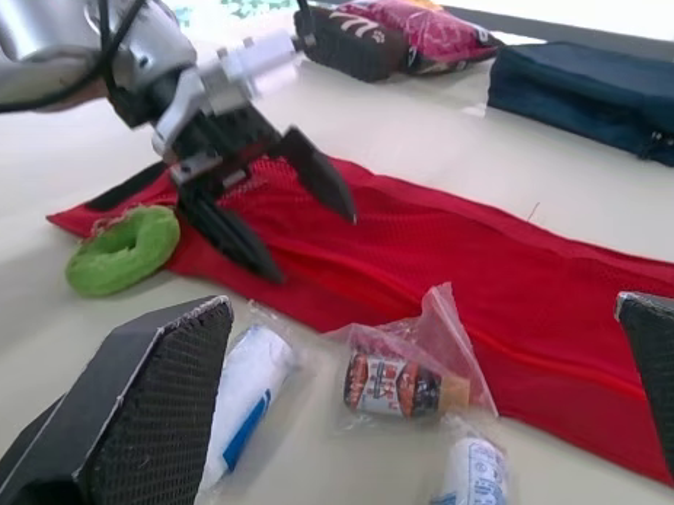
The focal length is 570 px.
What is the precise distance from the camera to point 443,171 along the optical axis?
19.75 inches

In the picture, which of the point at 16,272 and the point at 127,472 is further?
the point at 16,272

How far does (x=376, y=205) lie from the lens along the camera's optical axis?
1.424 ft

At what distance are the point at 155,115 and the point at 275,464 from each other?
0.228 m

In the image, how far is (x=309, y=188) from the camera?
39.9cm

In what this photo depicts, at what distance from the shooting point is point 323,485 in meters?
0.250

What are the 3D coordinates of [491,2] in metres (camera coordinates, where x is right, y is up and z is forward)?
(0.245, 0.396, 0.911)

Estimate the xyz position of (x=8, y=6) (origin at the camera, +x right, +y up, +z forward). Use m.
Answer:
(-0.182, 0.136, 0.331)

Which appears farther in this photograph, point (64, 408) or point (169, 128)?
point (169, 128)

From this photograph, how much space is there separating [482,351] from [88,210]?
306 mm

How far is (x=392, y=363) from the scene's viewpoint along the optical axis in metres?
0.284

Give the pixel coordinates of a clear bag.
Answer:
(401, 383)

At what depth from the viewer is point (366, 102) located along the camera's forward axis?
647mm

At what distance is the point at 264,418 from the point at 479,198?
0.267m

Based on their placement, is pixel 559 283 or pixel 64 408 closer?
pixel 64 408

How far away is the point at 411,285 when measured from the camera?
35.0cm

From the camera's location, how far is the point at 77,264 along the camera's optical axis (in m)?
0.360

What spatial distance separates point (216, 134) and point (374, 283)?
13.0 cm
